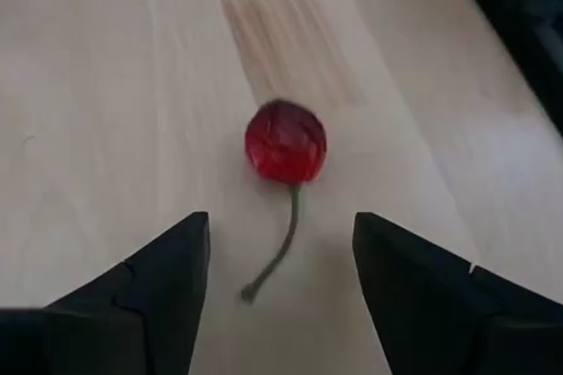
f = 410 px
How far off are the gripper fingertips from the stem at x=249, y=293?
0.7 inches

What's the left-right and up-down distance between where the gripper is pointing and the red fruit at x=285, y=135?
0.2 inches right / 0.9 inches up

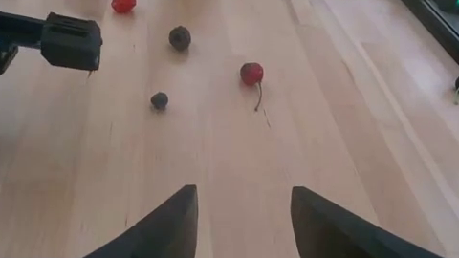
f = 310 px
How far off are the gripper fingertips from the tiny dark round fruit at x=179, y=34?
10.4 inches

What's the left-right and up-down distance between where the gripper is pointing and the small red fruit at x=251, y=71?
1.0 inches right / 1.0 inches up

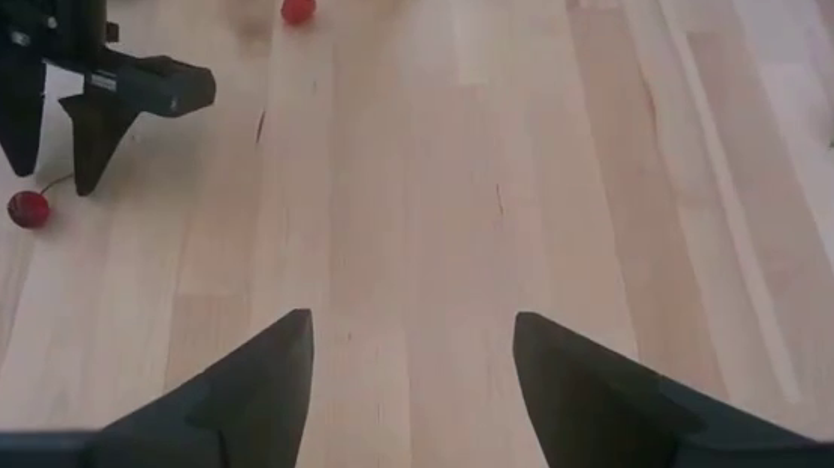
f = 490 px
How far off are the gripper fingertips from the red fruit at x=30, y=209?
11.9 inches

